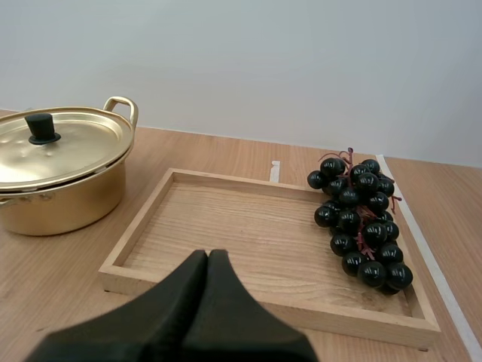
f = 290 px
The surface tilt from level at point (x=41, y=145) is 10°.
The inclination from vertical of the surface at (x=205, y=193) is 89°.
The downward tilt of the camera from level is 35°.
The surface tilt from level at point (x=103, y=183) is 71°.
